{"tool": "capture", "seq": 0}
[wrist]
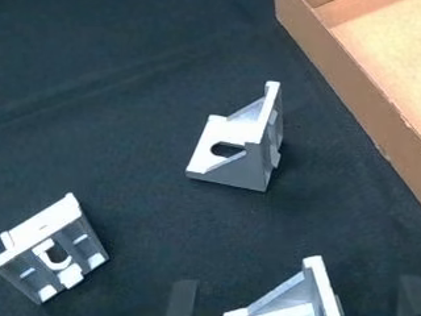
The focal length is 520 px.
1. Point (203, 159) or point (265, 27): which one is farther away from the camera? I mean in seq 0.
Point (265, 27).
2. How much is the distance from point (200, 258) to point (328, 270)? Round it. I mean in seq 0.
0.05 m.
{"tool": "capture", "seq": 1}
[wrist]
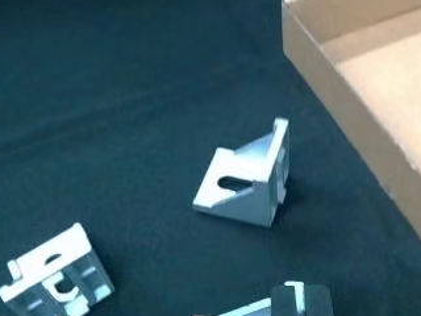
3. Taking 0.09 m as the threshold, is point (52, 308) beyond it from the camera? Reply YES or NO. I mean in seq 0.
YES.
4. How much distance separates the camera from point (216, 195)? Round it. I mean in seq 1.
0.25 m.
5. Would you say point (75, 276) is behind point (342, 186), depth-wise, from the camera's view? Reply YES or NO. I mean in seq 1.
NO.
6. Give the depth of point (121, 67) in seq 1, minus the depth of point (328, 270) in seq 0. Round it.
0.11 m.
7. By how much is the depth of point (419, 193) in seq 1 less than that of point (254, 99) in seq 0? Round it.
0.06 m.
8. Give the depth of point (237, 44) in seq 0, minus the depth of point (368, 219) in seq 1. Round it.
0.06 m.
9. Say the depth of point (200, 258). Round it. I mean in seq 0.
0.23 m.
